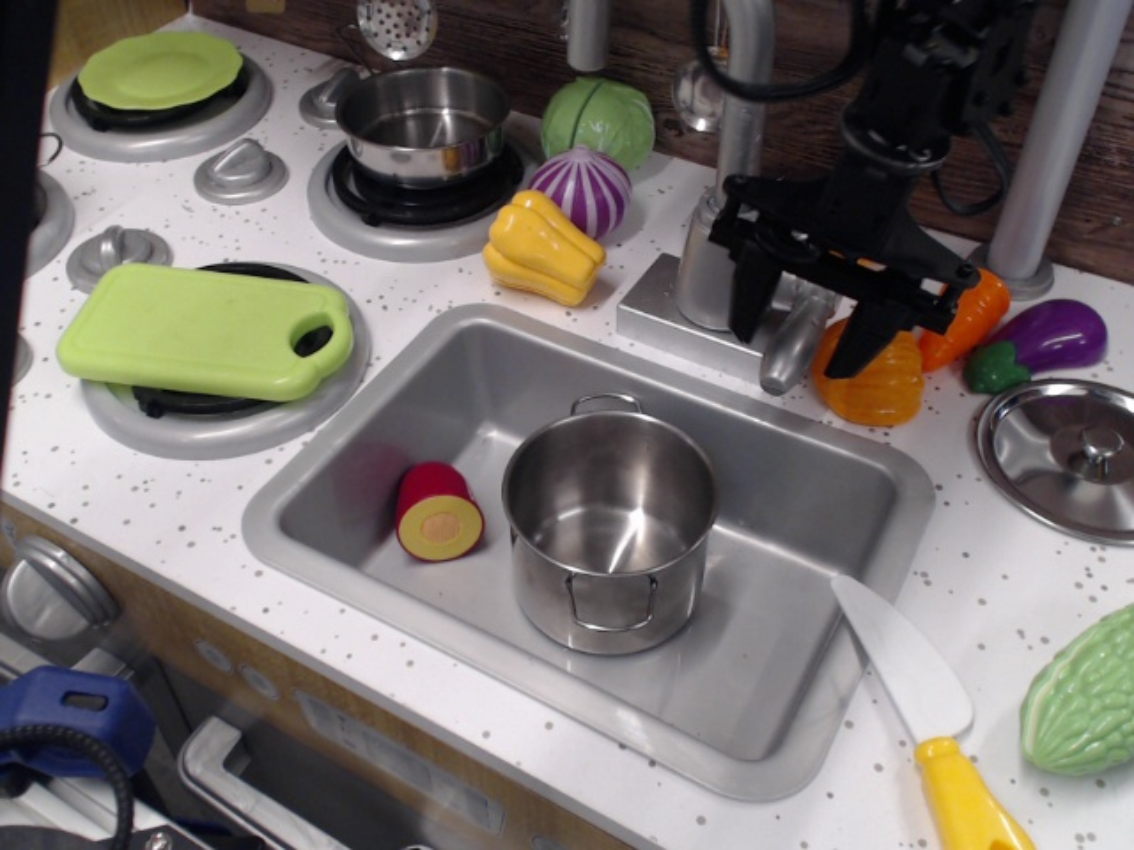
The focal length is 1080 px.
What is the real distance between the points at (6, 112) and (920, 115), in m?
0.30
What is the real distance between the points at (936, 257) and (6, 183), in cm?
35.2
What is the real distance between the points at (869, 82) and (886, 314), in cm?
9.3
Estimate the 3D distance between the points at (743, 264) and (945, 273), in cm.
7.7
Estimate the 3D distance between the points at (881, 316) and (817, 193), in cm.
5.5
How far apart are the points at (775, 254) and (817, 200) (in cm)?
2.6
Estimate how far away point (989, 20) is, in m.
0.33
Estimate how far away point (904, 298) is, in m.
0.42
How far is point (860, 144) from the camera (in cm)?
37.4
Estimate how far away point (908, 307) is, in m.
0.42
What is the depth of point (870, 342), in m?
0.43
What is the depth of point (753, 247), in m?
0.42
